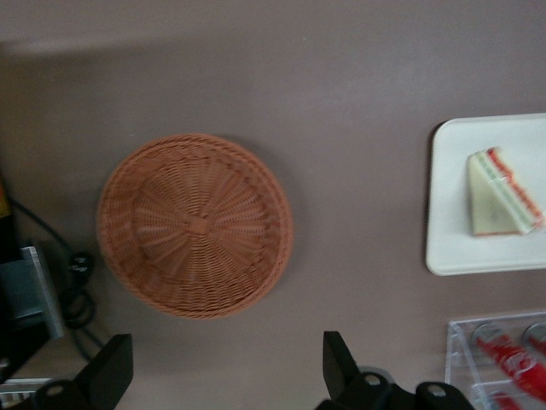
Input: Direction check: does moving the tray near (x=455, y=252) to the basket near (x=196, y=230) mean going left or right in the image?
A) left B) right
Output: A) left
Input: In terms of width, is the basket near (x=196, y=230) larger than 10 centimeters?
A) No B) Yes
Output: B) Yes
